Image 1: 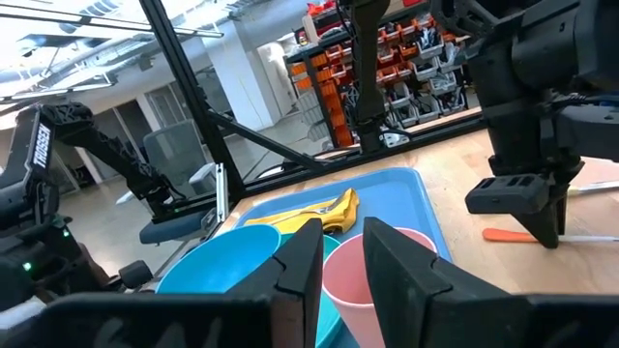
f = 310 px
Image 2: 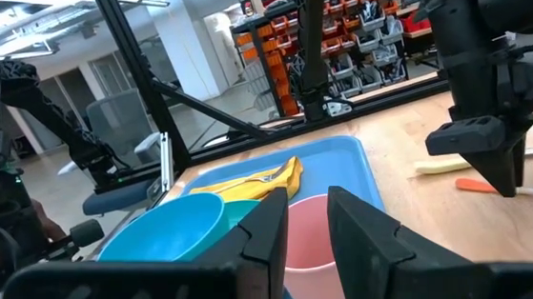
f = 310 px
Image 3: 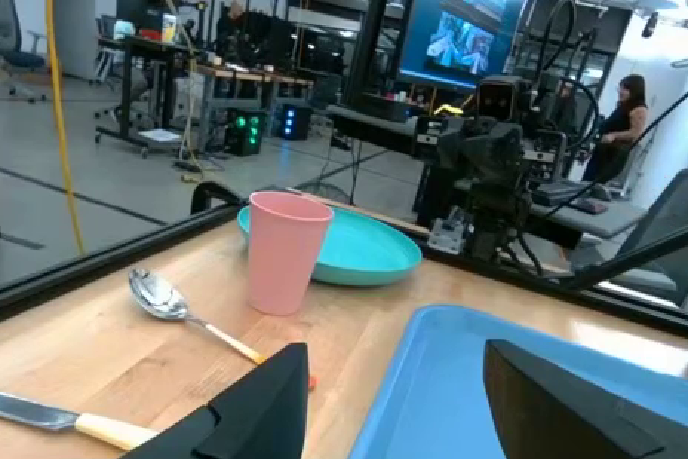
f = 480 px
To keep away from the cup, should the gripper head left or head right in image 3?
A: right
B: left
A
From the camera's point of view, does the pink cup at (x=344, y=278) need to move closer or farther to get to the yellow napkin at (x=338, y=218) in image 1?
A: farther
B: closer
A
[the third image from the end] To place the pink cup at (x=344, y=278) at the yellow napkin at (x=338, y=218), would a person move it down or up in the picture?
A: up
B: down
A
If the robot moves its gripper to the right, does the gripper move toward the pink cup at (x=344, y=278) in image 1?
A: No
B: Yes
B
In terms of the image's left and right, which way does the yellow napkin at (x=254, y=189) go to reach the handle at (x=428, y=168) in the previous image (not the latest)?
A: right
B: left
A
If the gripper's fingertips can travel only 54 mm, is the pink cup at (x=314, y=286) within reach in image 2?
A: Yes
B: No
B
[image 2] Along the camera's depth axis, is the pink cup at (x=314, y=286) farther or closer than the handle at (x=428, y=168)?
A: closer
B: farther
A
